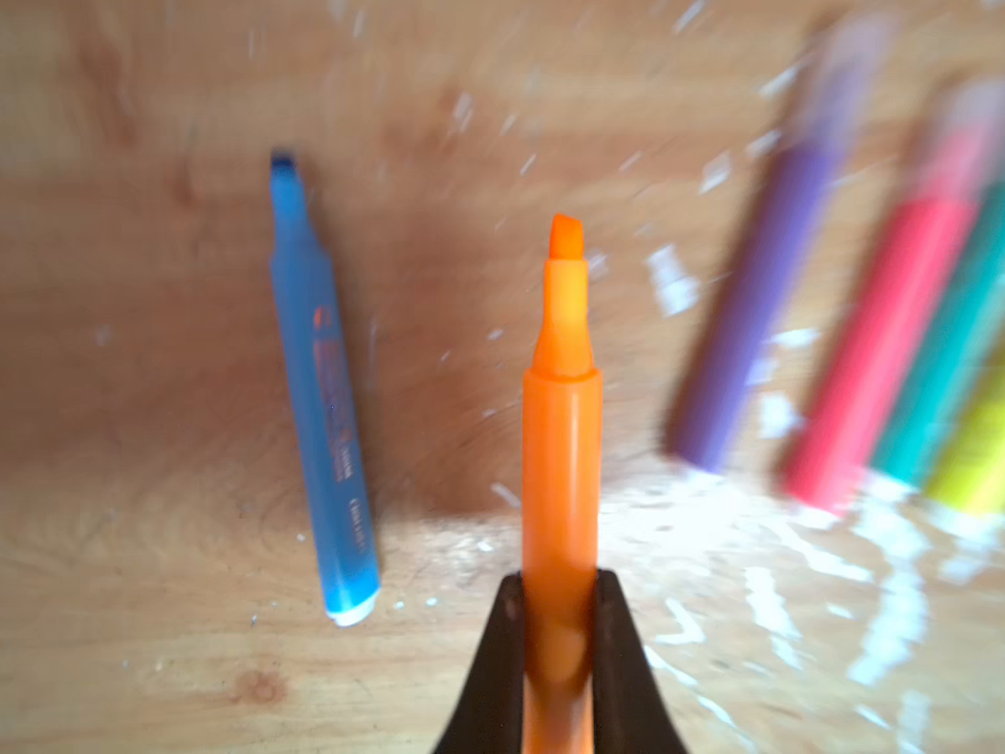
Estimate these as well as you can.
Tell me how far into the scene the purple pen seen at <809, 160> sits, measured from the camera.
5.1 in.
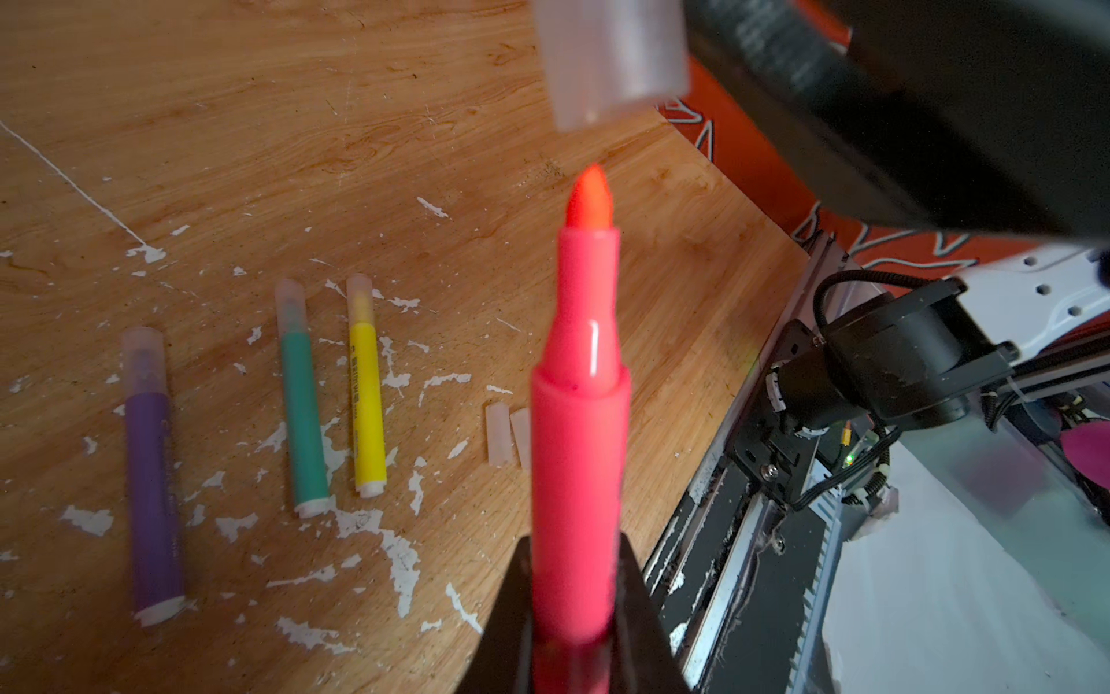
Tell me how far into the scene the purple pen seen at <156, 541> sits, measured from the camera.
6.9 in.
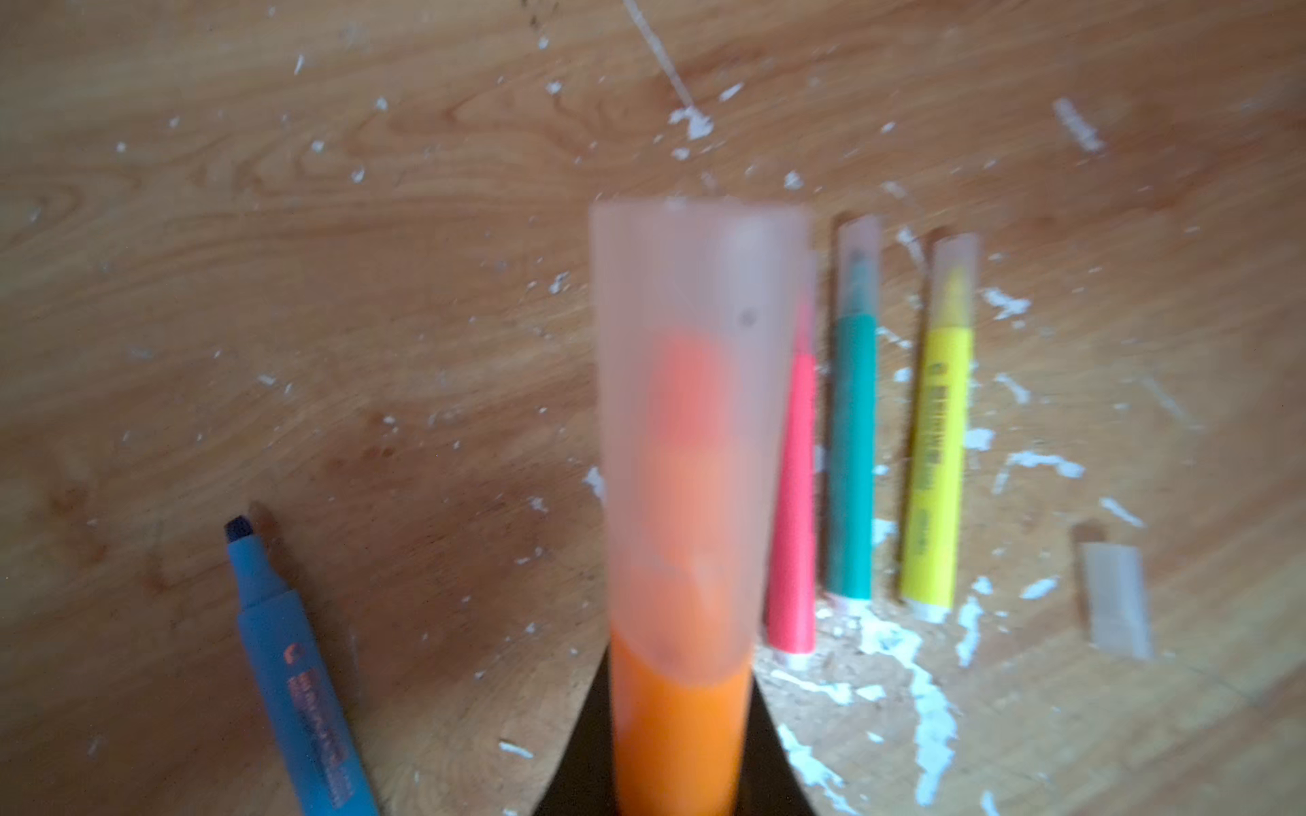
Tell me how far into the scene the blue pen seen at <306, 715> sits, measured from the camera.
5.2 in.
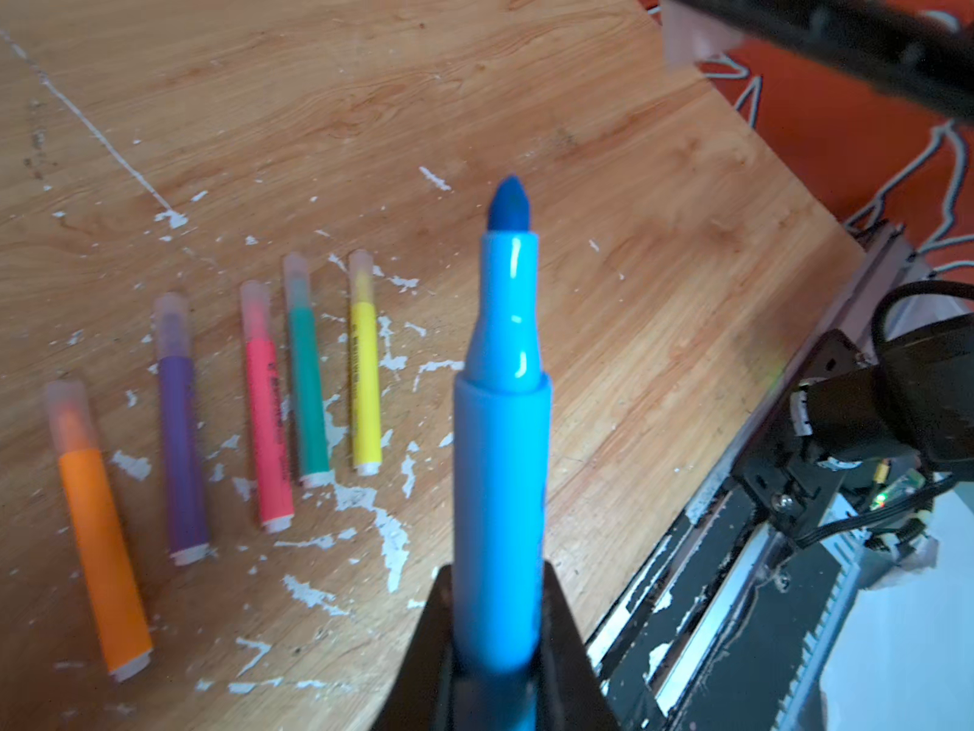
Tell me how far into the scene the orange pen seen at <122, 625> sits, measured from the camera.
7.2 in.
